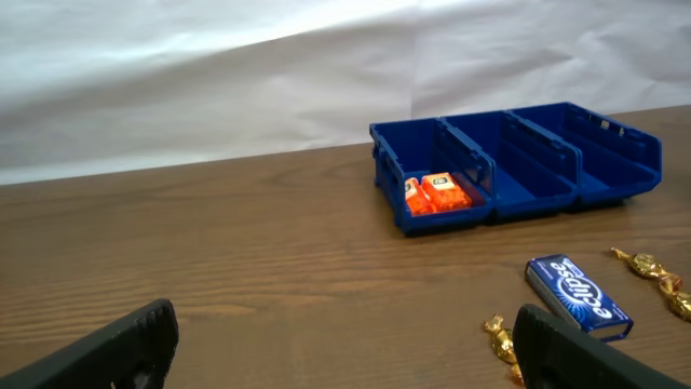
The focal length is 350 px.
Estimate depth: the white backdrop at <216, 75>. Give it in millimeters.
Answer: The white backdrop at <216, 75> sits about 546 mm away.
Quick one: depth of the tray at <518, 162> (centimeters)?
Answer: Around 46.9 cm.
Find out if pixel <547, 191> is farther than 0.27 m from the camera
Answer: yes
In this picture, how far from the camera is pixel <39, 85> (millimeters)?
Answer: 530 mm or so.
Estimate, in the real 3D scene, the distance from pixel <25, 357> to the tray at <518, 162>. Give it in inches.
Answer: It's about 22.4 in.
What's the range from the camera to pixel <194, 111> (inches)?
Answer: Pixel <194, 111> sits about 22.5 in away.
